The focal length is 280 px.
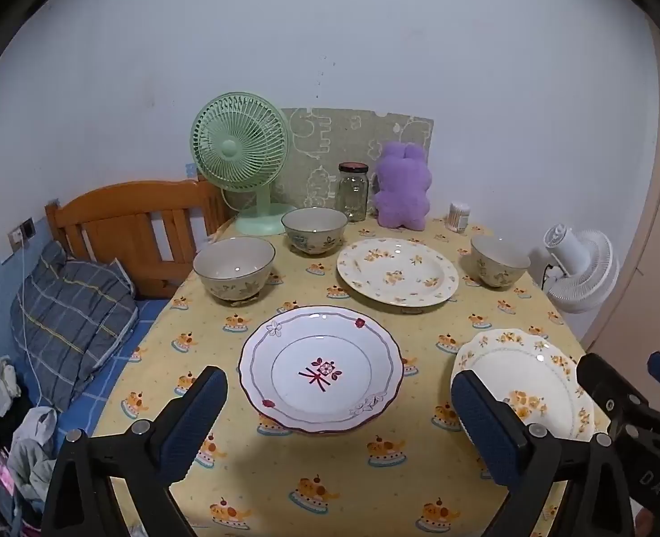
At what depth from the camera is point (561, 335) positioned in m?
0.34

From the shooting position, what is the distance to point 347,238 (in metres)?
0.60

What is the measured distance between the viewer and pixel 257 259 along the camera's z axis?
0.43 meters

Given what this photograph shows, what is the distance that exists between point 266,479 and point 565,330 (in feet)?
1.71

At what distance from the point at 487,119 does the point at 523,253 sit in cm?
41.0

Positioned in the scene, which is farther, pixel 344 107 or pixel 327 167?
pixel 327 167

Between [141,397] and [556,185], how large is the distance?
1.13 meters

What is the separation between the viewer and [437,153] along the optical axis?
65.9 centimetres

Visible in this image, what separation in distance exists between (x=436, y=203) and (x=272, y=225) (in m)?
0.46

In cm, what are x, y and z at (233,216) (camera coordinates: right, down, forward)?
(-28.6, -15.6, 77.9)

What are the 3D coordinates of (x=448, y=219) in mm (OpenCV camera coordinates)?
(314, -133, 681)

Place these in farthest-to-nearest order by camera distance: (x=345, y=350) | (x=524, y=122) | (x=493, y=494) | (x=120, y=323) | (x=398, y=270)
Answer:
(x=120, y=323), (x=524, y=122), (x=398, y=270), (x=345, y=350), (x=493, y=494)

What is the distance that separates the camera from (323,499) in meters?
0.18

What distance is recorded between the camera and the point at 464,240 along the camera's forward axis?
0.63m

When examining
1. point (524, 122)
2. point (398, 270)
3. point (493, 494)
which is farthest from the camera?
point (524, 122)

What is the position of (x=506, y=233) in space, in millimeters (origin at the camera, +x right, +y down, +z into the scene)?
(568, -123, 758)

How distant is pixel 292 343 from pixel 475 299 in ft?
1.03

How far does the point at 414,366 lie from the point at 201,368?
264 millimetres

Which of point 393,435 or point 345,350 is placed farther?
point 345,350

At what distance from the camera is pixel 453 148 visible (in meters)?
0.65

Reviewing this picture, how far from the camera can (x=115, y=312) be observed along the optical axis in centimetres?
69.8

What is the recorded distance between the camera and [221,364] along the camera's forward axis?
30.9 cm

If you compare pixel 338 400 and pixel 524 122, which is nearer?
pixel 338 400
